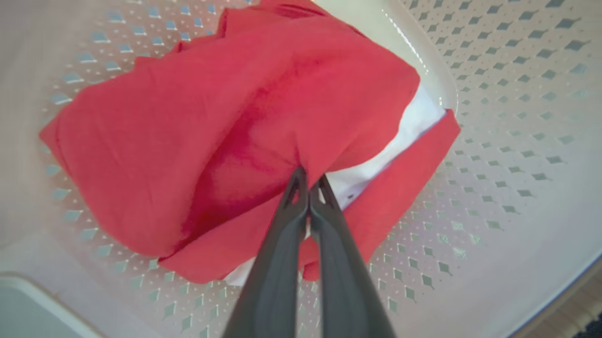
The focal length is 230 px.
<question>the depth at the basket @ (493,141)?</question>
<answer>The basket @ (493,141) sits about 15.1 cm away.</answer>
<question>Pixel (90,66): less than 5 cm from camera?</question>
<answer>nope</answer>
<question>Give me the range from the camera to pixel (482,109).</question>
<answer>Maybe 16.3 cm.</answer>
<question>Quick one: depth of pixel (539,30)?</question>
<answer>Estimated at 11.6 cm.</answer>
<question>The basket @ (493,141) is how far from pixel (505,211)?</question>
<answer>Around 5.2 cm.</answer>
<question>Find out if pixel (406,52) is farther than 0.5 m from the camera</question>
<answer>nope</answer>
